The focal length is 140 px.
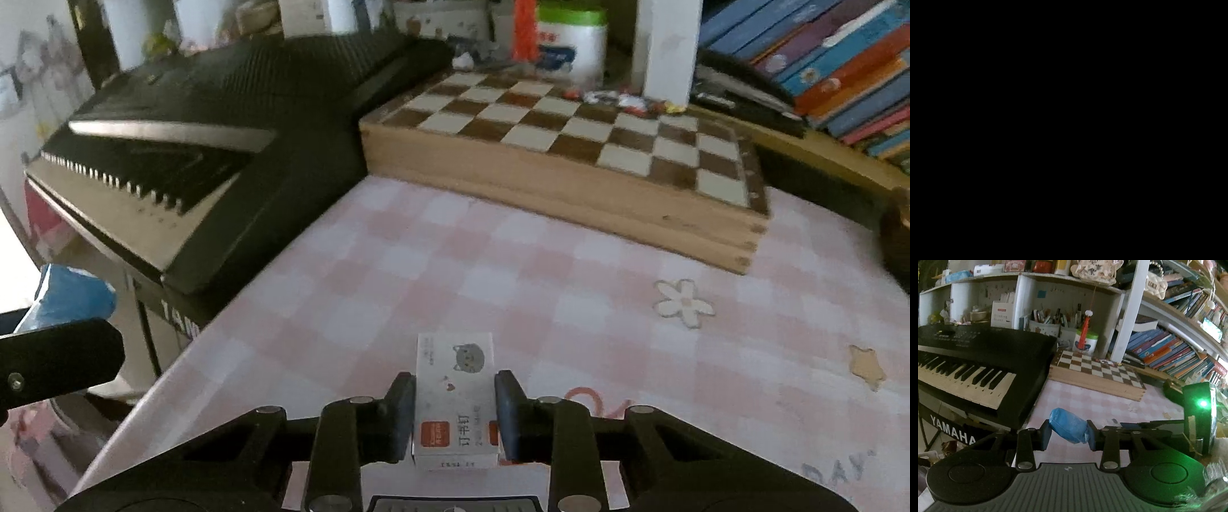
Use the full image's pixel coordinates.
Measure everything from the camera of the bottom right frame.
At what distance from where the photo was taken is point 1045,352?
418 millimetres

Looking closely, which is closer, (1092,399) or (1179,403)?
(1092,399)

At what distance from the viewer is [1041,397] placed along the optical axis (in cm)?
33.6

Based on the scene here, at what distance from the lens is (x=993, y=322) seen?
0.55 m

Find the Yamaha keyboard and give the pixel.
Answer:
[976,368]

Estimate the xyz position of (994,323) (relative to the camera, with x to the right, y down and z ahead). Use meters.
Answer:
(-0.333, -0.297, 0.551)

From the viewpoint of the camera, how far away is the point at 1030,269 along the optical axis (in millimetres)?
399

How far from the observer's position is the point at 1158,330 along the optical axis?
1.601ft

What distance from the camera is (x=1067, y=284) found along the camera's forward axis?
1.856 feet

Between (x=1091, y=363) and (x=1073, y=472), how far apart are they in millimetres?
403

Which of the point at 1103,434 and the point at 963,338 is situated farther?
the point at 963,338

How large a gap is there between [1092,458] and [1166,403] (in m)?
0.39

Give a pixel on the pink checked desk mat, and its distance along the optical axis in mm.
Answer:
(1092, 403), 355 mm

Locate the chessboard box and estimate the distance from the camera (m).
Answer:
[1098,374], 0.387 m

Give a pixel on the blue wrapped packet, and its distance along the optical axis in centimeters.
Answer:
[1068,427], 13.2 centimeters

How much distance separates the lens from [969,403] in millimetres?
264

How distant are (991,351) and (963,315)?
487mm

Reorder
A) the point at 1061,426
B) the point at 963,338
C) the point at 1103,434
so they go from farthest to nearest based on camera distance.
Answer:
the point at 963,338 → the point at 1061,426 → the point at 1103,434

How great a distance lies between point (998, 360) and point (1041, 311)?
376 mm

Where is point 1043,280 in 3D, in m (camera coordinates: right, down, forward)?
(-0.113, -0.507, 0.532)

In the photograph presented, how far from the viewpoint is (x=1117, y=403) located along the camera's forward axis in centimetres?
37.8
